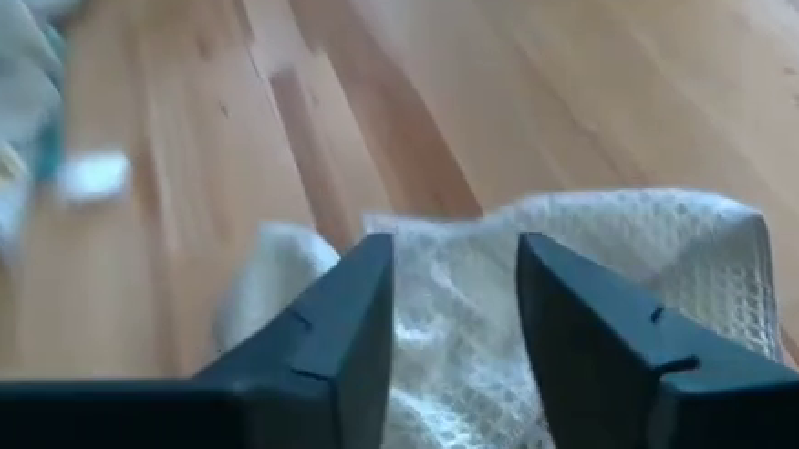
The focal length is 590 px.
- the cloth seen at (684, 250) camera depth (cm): 25.1
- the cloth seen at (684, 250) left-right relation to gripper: right
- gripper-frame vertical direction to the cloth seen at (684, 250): down
